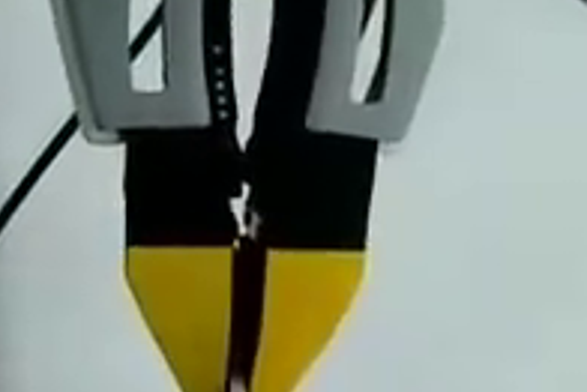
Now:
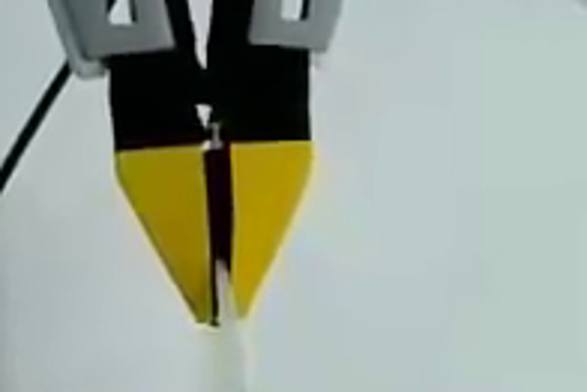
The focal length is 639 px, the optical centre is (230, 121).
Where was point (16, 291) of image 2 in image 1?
[28, 282]
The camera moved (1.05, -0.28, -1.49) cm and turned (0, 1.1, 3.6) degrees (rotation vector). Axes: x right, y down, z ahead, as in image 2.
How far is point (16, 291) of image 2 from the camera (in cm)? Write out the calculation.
Match in image 1: (28, 282)
Lens distortion: too large to triangulate
Depth ≈ 28.0 cm
